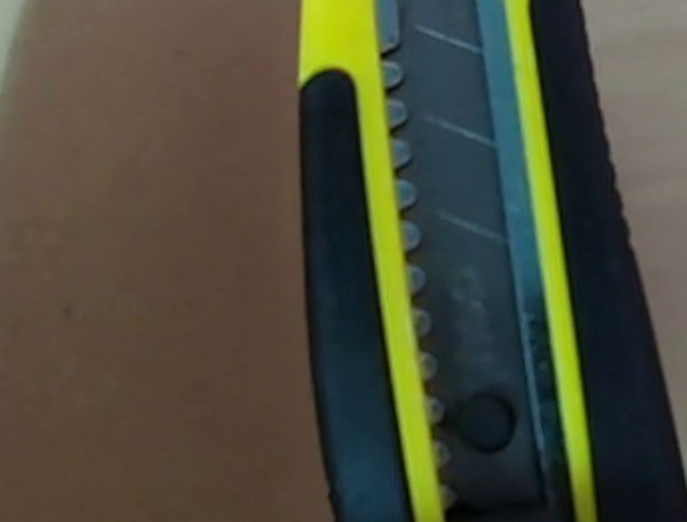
Find the real distance, not the image one, between the utility knife located at (455,257) and the spot at pixel (457,401). Around 1.3 cm.
Give me the depth of the utility knife located at (455,257). Around 7.9 cm.
I need to know if the spot at pixel (439,29) is closer than 6 cm to the camera. True or false? False.
How far is the spot at pixel (573,421) from me, looking through this camera? Around 7.1 cm.
Distance of the spot at pixel (459,203) from the lens? Around 8.0 cm.
